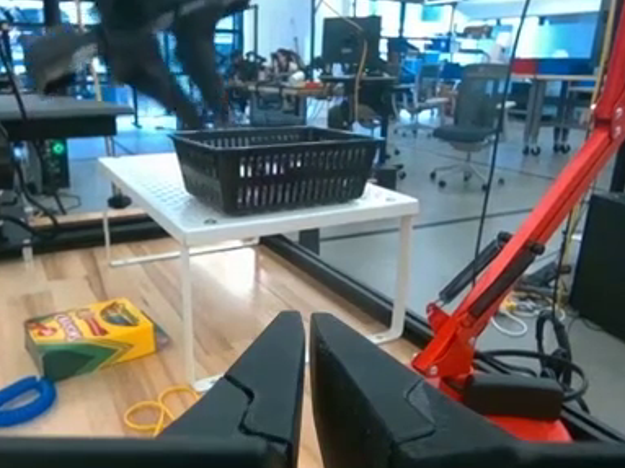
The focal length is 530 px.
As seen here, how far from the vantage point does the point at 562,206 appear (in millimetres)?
378

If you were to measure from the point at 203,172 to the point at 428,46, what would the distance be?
4.20 metres

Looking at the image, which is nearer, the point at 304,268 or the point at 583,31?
the point at 304,268

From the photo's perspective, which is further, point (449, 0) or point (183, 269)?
point (449, 0)

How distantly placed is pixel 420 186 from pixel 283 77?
1.37 metres

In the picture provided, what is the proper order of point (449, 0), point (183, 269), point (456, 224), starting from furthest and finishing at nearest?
point (449, 0)
point (456, 224)
point (183, 269)

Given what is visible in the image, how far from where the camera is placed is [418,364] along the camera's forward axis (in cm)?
35.5

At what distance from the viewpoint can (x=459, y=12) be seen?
4.22 m

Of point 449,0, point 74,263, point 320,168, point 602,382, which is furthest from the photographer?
point 449,0

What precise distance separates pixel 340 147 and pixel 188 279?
6.07 inches

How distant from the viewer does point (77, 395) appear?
399mm

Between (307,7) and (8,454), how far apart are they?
4.18 meters

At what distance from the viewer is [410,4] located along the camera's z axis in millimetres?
4125

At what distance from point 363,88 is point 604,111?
12.224 feet

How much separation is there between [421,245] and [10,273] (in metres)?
2.52

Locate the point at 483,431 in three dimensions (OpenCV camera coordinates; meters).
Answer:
(0.020, 0.023, 0.062)

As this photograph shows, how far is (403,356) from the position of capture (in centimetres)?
48.9

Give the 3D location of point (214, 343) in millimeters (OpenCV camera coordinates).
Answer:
(-93, 103, 490)

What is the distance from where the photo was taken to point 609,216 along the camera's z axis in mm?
2336

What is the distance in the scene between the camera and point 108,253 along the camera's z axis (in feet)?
2.19

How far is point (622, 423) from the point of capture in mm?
1798

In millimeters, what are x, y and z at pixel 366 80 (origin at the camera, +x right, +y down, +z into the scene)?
(378, -1103, 3884)

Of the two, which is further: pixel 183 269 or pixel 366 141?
pixel 366 141
